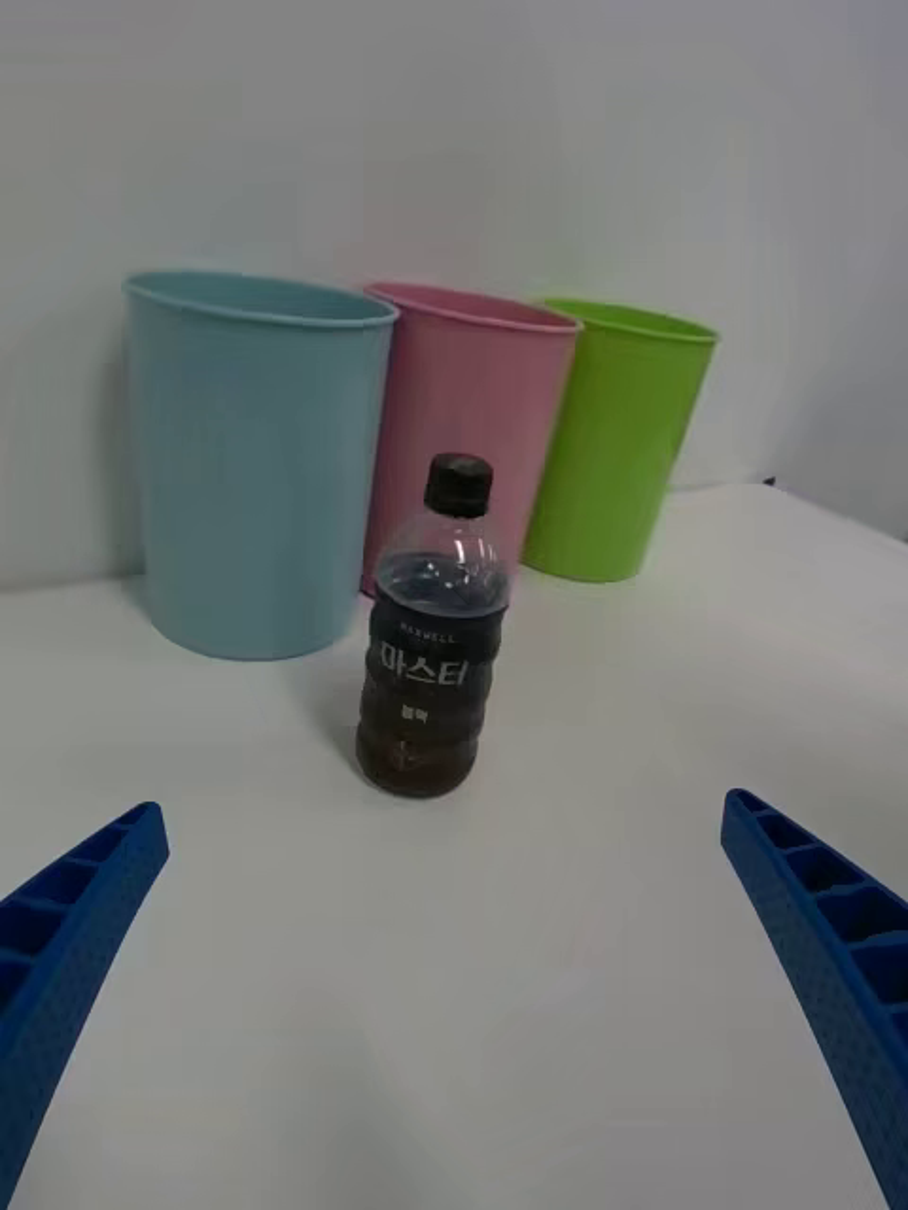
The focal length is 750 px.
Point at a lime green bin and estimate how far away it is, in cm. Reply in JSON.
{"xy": [617, 439], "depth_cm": 62.0}
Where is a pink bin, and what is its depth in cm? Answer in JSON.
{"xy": [468, 420], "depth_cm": 51.4}
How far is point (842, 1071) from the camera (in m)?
0.101
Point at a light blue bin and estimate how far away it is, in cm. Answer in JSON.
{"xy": [252, 458], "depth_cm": 43.1}
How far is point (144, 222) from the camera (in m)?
0.468
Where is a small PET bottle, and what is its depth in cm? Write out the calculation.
Position in the image: (436, 634)
Endpoints: (369, 617), (501, 633)
Apparent size = √((501 - 369)² + (633 - 617)²) = 133 px
Actual size ≈ 6.6 cm
Depth = focal length · actual size / apparent size = 750 · 6.6 / 133 = 37.2 cm
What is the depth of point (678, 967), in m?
0.324
